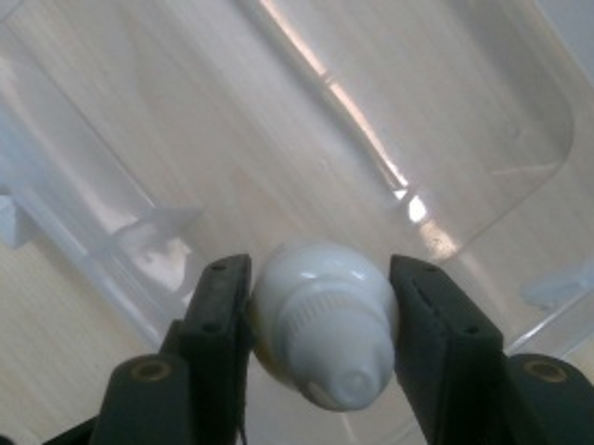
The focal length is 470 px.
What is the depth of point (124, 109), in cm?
21.3
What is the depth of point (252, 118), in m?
0.213
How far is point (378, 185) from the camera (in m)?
0.216
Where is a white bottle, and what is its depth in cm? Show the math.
Pixel: (321, 300)
Edge pixels: (256, 326), (395, 326)
Size in pixels = 395 - 256 = 139 px
Real size ≈ 2.6 cm
Depth = focal length · real size / size in pixels = 470 · 2.6 / 139 = 8.8 cm
